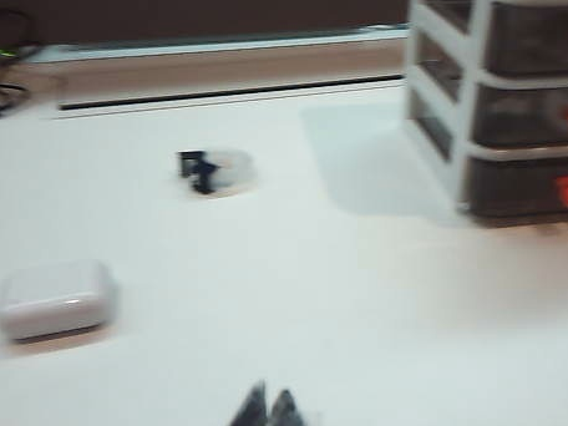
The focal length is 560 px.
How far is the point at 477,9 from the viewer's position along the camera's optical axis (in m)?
0.320

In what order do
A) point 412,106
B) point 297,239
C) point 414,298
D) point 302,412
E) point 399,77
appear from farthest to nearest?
1. point 399,77
2. point 412,106
3. point 297,239
4. point 414,298
5. point 302,412

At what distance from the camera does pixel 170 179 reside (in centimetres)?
43.6

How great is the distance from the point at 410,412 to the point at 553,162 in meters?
0.189

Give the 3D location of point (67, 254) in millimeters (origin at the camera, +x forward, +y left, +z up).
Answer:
(366, 133, -25)

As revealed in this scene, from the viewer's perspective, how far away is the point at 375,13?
0.693m

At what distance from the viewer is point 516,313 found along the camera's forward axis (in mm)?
311

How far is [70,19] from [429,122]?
0.409 metres

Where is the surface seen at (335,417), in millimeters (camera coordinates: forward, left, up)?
(263, -24, -93)

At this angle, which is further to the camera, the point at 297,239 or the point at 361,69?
the point at 361,69

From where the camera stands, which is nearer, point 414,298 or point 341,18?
point 414,298

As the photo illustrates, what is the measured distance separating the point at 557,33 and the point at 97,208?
1.039 feet

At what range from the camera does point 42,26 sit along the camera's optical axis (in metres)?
0.619

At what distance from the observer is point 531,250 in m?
0.354

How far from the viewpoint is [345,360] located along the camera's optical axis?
0.289 metres

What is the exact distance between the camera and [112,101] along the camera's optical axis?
0.557 m

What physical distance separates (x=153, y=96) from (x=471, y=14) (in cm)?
32.8

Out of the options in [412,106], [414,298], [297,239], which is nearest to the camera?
[414,298]

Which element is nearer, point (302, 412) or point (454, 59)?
point (302, 412)

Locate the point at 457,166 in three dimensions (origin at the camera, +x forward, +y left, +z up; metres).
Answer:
(0.370, -0.116, 0.031)

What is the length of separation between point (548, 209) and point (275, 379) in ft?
0.714

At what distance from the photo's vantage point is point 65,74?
0.618m

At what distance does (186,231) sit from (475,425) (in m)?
0.214
